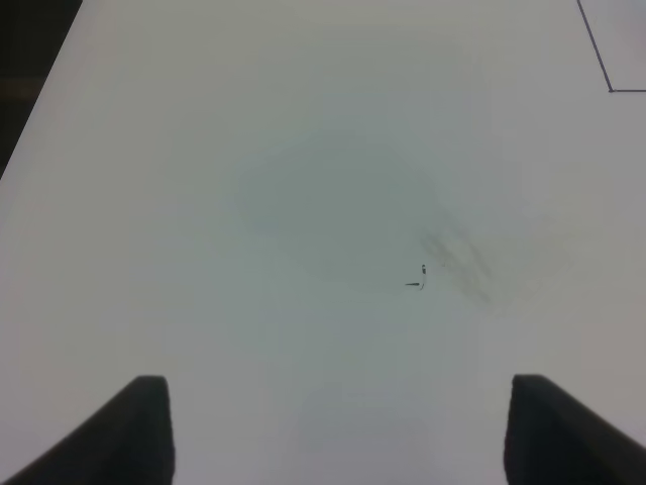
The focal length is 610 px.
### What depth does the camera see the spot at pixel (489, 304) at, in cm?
39.2

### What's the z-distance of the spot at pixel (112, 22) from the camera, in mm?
569

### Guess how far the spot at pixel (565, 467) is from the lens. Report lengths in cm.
9.7

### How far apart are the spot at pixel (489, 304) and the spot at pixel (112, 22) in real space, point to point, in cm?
42.5

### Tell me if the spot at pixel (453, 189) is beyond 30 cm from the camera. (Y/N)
Y

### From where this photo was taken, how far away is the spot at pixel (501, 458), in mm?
339

